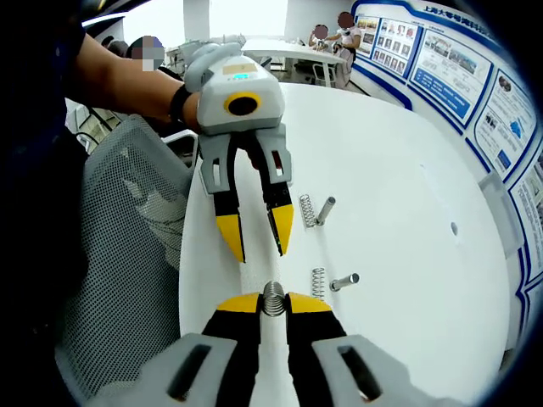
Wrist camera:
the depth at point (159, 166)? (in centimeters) 24.3 centimeters.
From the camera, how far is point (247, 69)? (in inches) 4.0 inches.
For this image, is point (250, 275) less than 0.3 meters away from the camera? Yes.
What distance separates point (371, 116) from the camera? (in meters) 0.504 meters.
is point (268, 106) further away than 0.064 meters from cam Yes.
